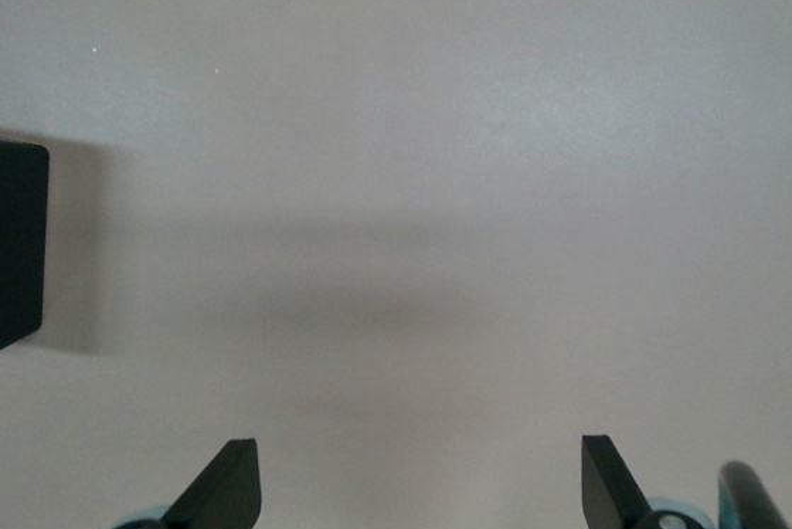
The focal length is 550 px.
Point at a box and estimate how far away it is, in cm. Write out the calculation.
Pixel: (20, 244)
Endpoints: (24, 142), (24, 336)
Size in pixels = 336 - 142 = 194 px
True size ~ 22.3 cm
Depth = focal length * true size / size in pixels = 550 * 22.3 / 194 = 63.2 cm
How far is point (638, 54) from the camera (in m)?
0.581
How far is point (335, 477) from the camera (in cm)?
67.3
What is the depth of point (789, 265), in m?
0.610
